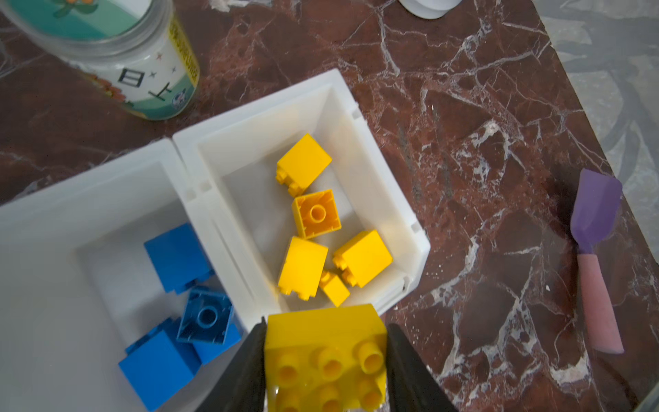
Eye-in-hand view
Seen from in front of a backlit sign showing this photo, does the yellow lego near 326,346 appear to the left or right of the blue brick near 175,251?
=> right
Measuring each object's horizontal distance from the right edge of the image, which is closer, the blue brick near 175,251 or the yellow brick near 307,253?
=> the yellow brick
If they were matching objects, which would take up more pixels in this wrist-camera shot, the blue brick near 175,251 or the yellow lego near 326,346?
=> the yellow lego
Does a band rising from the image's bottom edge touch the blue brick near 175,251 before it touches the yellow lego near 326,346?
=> no
